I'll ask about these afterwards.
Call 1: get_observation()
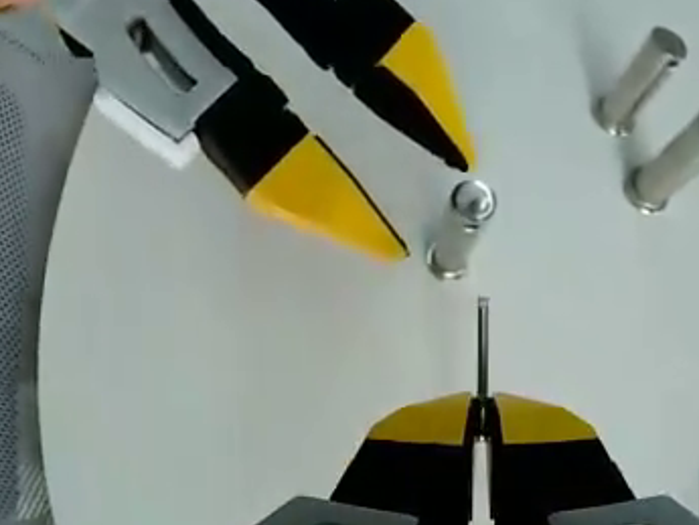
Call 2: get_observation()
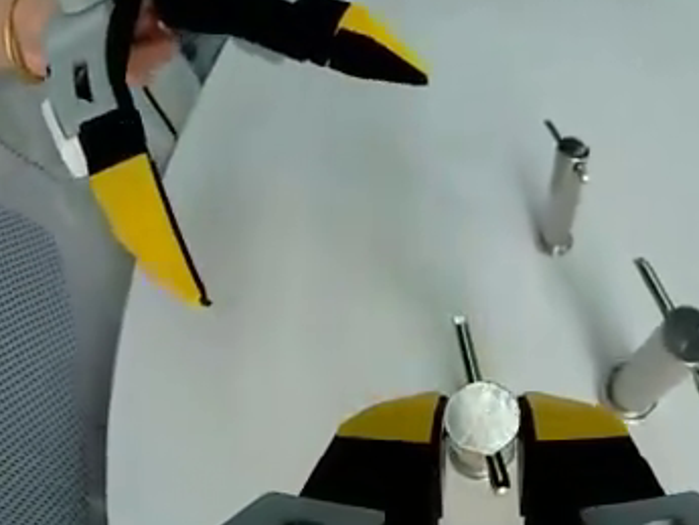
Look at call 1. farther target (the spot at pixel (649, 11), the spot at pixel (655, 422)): spot at pixel (649, 11)
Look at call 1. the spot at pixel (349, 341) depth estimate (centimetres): 17
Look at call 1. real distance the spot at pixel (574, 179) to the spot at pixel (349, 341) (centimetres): 13
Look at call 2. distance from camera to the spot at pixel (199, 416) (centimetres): 19
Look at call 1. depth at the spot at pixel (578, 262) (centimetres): 17
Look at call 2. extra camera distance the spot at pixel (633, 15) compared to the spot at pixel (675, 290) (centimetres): 14
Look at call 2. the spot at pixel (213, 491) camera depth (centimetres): 17
